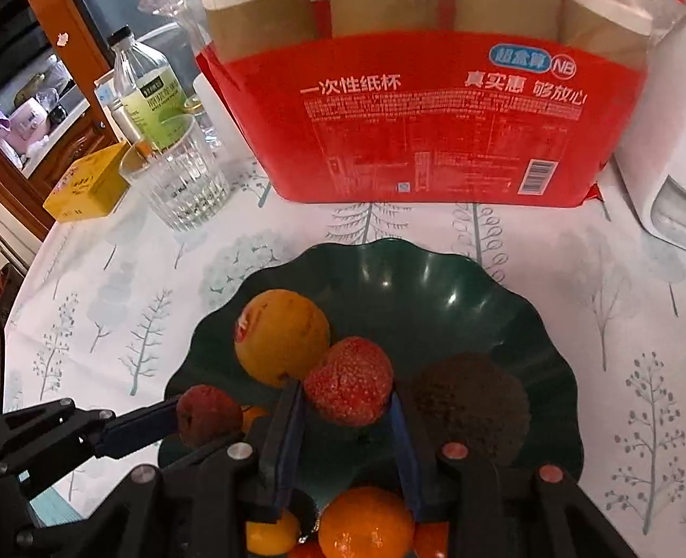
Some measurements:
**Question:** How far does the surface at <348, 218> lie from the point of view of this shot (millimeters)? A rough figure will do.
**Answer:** ~255 mm

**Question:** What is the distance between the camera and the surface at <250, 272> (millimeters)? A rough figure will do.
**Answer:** ~245 mm

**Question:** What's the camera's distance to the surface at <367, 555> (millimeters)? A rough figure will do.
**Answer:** ~106 mm

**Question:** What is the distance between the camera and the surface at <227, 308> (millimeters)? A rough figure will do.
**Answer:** ~202 mm

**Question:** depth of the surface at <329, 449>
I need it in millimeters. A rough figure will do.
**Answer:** ~163 mm

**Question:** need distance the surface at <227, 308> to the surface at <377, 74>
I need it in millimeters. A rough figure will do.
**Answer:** ~166 mm

